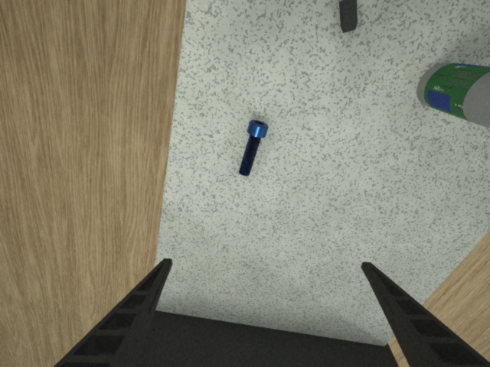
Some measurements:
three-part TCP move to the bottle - right: 191 millimeters, up: 83 millimeters, forward: 151 millimeters
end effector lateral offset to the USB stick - right: 90 millimeters
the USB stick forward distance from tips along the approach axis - 198 millimeters
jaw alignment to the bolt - left: 6 millimeters, up: 15 millimeters
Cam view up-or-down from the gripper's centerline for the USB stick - up
